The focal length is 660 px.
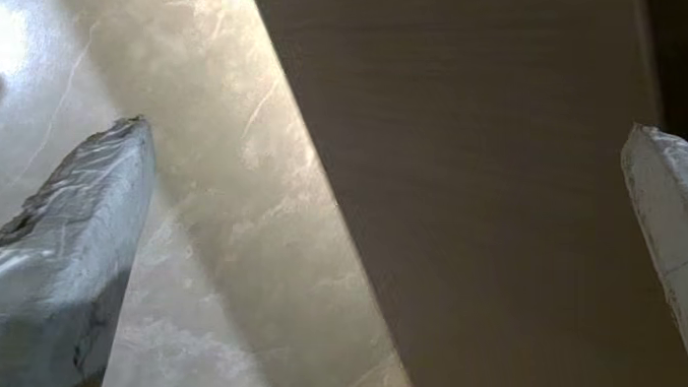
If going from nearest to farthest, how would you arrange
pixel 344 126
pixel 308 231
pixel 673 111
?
1. pixel 673 111
2. pixel 344 126
3. pixel 308 231

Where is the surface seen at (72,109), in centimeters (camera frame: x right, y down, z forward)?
(-22.9, -7.1, 55.3)

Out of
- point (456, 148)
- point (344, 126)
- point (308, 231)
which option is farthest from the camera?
point (308, 231)

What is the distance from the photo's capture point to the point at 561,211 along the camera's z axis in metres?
0.281

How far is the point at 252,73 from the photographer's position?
0.642 meters

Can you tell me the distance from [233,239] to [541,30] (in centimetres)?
48.0

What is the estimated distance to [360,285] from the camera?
2.565 feet

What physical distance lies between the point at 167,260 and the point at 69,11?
9.45 inches

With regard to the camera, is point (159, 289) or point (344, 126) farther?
point (159, 289)

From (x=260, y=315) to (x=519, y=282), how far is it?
1.366ft

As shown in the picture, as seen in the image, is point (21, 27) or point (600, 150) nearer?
point (600, 150)

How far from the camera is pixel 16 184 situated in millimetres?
541

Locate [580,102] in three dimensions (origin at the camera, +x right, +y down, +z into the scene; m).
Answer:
(0.086, -0.033, 0.240)

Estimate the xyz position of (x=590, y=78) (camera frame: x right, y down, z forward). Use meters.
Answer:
(0.086, -0.040, 0.231)

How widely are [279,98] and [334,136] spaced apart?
26.8 centimetres

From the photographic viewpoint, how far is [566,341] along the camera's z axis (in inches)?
13.08

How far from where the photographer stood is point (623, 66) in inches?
8.52

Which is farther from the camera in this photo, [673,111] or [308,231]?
[308,231]

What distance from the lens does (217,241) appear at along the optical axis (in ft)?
2.157

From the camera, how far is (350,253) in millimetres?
763

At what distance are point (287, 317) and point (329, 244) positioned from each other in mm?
93

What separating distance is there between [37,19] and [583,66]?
17.79 inches

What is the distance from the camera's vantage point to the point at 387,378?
795mm
